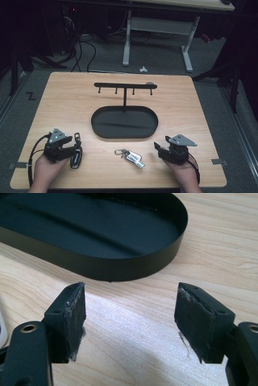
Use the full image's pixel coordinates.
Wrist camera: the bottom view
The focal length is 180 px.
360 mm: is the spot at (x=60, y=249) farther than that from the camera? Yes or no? no
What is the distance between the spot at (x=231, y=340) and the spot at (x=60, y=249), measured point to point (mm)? roughly 143 mm
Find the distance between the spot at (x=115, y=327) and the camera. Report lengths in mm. roughly 140 mm
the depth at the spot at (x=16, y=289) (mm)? roughly 159 mm
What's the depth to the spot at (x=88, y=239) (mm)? roughly 203 mm
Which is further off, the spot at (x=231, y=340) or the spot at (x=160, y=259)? the spot at (x=160, y=259)
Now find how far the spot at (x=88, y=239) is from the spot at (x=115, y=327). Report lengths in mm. roughly 115 mm
